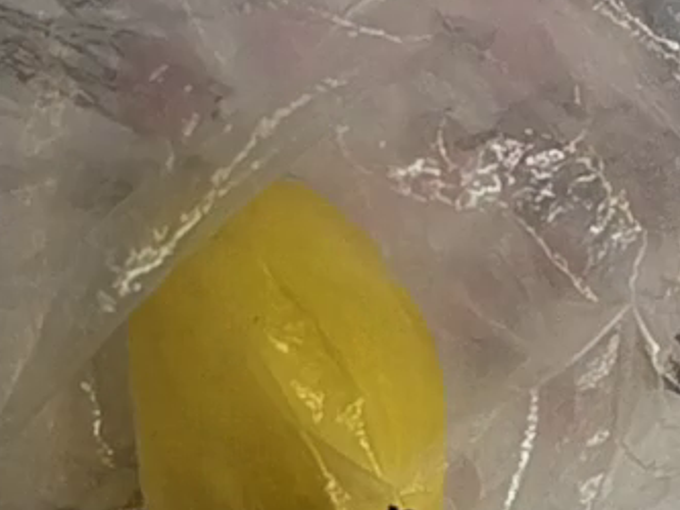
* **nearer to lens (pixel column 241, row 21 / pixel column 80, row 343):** Pixel column 80, row 343
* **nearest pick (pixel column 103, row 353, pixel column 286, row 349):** Pixel column 286, row 349
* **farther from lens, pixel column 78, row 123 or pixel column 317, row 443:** Pixel column 78, row 123
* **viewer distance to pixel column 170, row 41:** 6.2 inches
